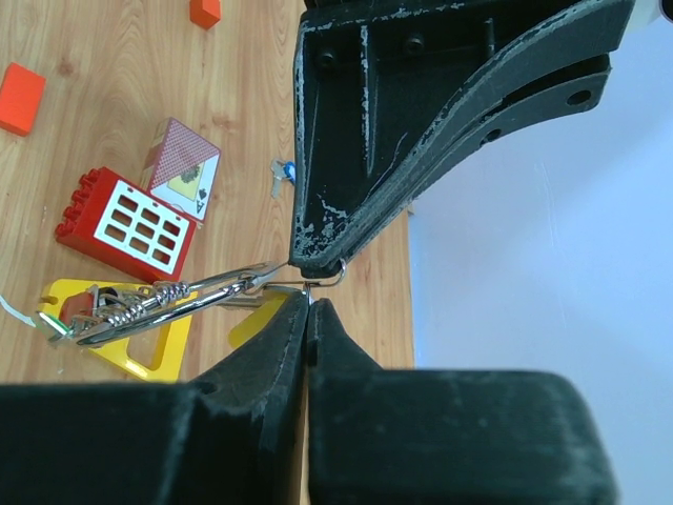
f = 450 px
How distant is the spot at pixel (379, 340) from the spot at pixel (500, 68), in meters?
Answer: I get 0.594 m.
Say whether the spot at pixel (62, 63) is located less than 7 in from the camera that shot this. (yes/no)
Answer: no
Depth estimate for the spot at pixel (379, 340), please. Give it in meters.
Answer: Close to 0.693 m.
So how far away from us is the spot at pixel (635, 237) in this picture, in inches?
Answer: 24.5 in.
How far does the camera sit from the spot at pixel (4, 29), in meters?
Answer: It's roughly 0.345 m from the lens.
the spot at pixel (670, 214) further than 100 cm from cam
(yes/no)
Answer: no
